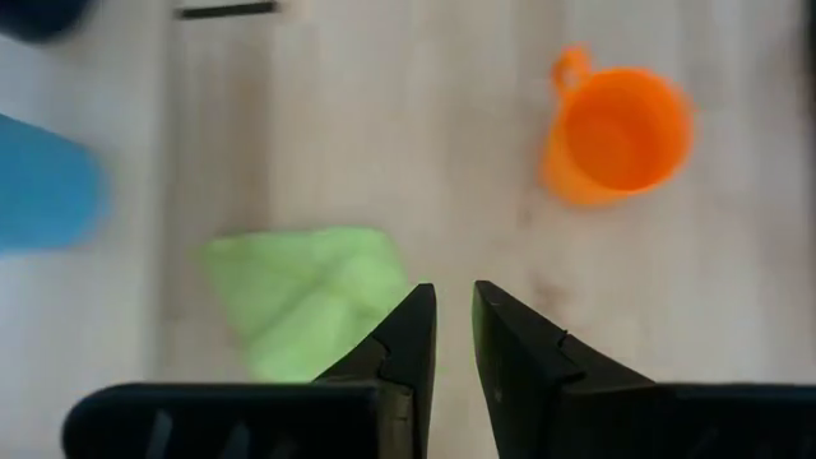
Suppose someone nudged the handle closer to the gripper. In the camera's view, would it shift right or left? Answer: left
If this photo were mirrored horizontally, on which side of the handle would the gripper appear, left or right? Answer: right
